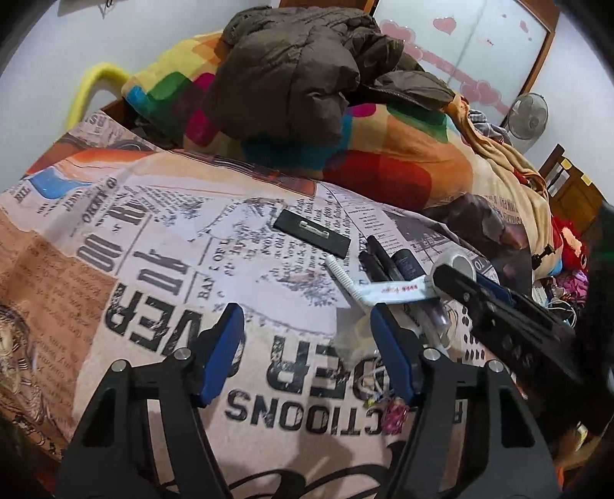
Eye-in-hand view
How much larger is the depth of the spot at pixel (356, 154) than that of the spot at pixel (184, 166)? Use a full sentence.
The spot at pixel (356, 154) is farther from the camera than the spot at pixel (184, 166) by 8.4 cm.
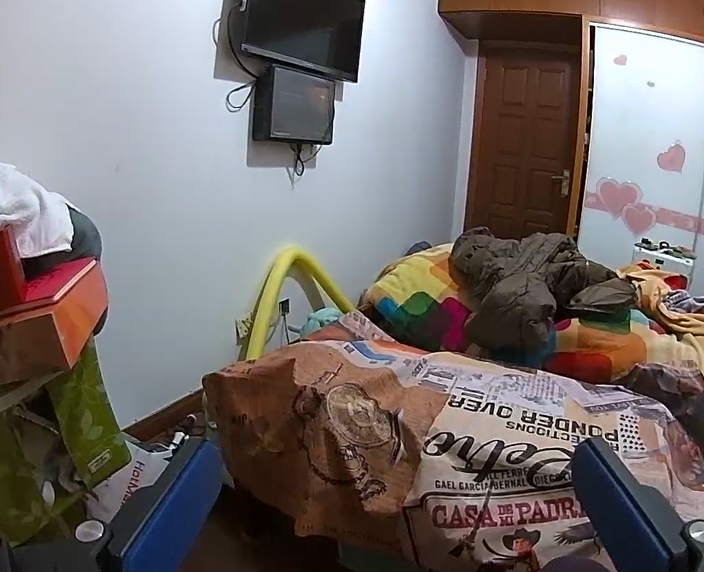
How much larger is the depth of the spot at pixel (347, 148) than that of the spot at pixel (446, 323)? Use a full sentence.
The spot at pixel (347, 148) is farther from the camera than the spot at pixel (446, 323) by 84.4 cm.
